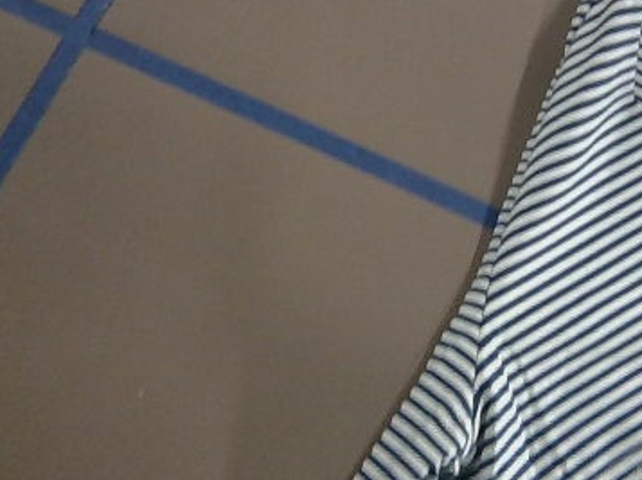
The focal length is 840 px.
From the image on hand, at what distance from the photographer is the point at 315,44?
366 mm

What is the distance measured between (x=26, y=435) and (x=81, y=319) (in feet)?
0.150

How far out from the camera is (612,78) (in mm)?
364

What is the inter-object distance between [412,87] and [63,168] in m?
0.148

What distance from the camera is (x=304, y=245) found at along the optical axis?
0.340 m

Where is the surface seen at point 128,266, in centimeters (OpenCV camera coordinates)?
(-7.4, 1.0, 33.4)

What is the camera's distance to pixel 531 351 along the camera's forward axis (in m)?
0.331

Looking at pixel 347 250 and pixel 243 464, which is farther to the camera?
pixel 347 250

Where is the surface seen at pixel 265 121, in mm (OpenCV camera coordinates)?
(-23, -50, 353)

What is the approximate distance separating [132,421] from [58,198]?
3.63 inches

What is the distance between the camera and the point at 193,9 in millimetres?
365

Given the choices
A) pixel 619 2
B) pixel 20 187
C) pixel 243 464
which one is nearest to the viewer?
pixel 243 464

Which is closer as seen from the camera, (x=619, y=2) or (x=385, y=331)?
(x=385, y=331)

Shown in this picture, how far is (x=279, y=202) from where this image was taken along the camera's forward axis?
0.344 meters

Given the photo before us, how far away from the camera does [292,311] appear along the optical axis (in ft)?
1.092

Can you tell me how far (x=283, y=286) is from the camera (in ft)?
1.100

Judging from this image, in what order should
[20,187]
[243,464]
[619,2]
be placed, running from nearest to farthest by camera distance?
[243,464] < [20,187] < [619,2]

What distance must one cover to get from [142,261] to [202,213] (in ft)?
0.098

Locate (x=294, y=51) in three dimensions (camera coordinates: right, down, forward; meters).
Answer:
(-0.012, -0.082, 0.364)

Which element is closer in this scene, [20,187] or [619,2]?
[20,187]

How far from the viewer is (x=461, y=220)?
0.348m

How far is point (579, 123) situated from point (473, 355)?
0.373 feet
